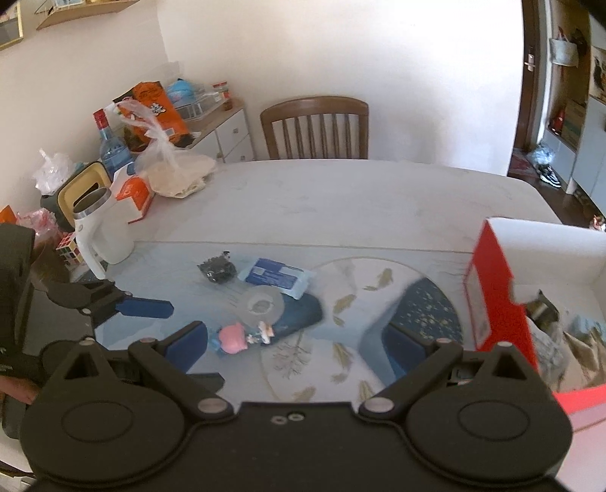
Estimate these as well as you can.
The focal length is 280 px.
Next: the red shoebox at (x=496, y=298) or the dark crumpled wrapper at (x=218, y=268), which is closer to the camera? The red shoebox
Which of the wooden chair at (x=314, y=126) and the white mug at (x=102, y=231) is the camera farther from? The wooden chair
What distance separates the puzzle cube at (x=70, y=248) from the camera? Roughly 46.0 cm
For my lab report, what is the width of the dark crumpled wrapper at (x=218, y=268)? Roughly 4.4 cm
